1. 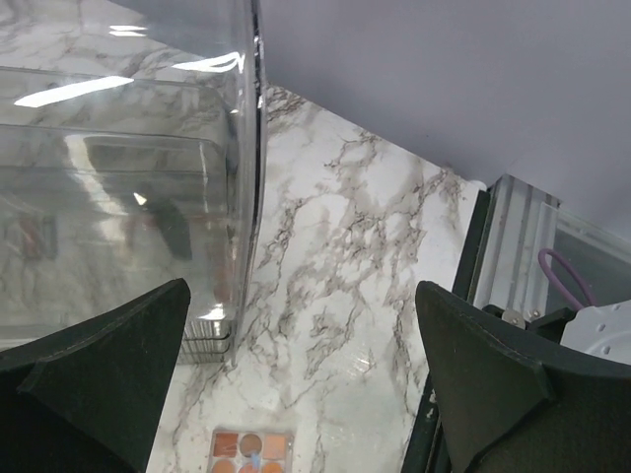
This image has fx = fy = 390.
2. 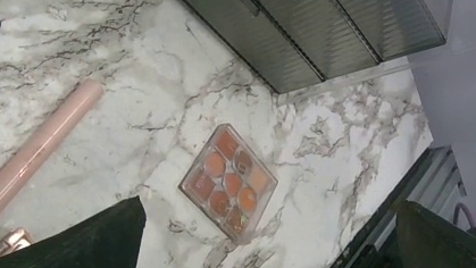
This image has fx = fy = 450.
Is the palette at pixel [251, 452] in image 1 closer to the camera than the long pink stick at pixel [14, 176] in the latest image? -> No
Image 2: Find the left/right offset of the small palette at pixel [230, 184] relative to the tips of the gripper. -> 3.7 centimeters to the left
